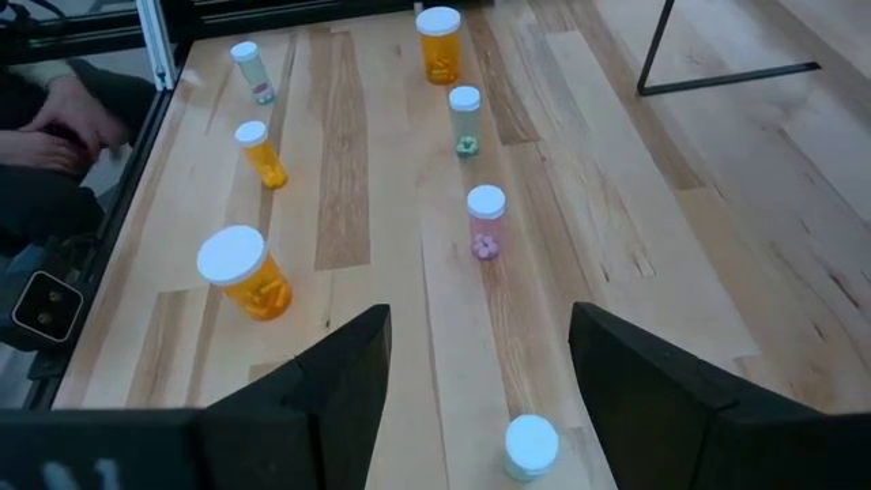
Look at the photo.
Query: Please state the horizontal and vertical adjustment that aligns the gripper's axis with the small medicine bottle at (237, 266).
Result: To center the small medicine bottle at (237, 266) on the tool axis, the gripper moves 14.6 cm to the left and 5.8 cm down.
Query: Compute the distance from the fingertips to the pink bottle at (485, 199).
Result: The fingertips are 21.1 cm from the pink bottle at (485, 199).
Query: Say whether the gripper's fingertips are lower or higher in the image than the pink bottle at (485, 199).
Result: In the image, the gripper's fingertips appear lower than the pink bottle at (485, 199).
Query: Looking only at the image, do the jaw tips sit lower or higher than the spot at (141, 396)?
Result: The jaw tips are higher in the image.
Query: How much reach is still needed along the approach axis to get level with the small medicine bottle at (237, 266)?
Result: Still 17.1 cm.
